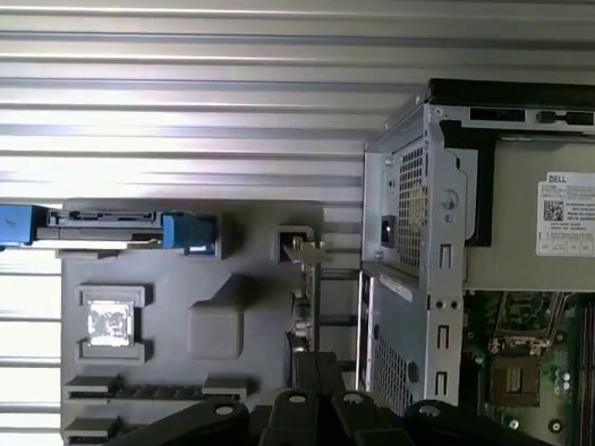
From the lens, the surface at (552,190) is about 22.9 cm away.
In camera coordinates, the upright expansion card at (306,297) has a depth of 31.6 cm.
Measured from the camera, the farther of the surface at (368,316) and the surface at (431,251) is the surface at (368,316).
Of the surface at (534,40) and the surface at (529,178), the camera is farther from the surface at (534,40).
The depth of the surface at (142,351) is 35.6 cm.
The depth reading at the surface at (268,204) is 37.6 cm.
